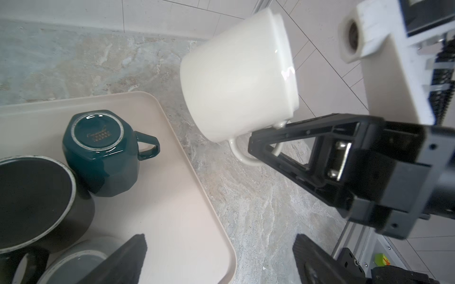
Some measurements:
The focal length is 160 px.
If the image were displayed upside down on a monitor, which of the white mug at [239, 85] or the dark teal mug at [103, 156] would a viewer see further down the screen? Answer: The white mug.
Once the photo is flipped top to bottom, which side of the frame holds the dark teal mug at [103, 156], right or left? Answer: Left.
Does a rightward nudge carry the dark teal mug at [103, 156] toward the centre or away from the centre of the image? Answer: Toward the centre.
